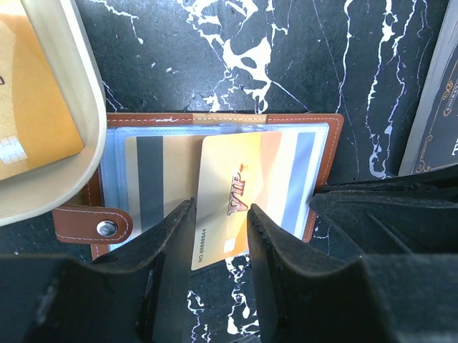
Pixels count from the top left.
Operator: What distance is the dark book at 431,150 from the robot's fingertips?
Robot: The dark book at 431,150 is located 18 centimetres from the end effector's fingertips.
